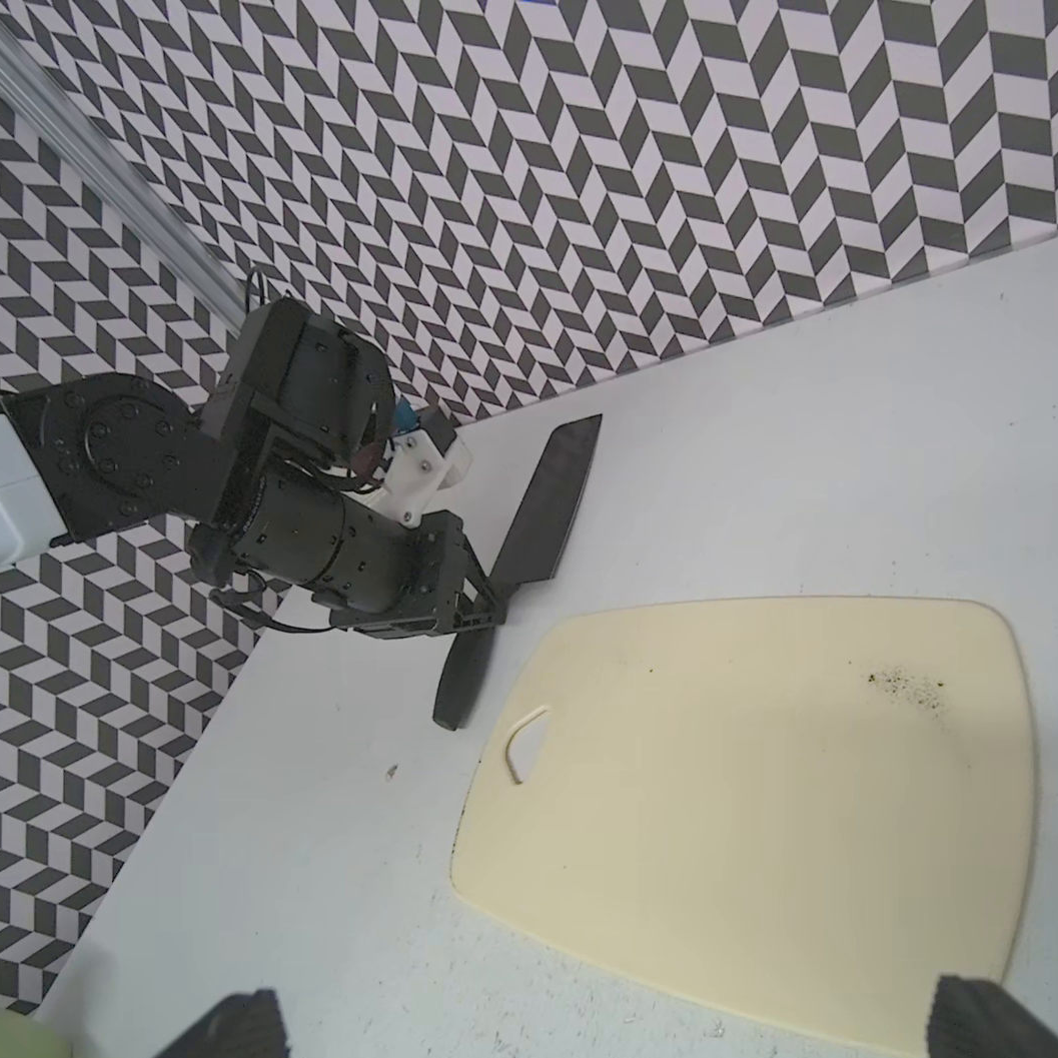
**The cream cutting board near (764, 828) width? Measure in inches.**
~10.3 in

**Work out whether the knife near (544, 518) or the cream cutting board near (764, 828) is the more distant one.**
the knife

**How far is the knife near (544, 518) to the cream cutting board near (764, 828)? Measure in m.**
~0.279 m

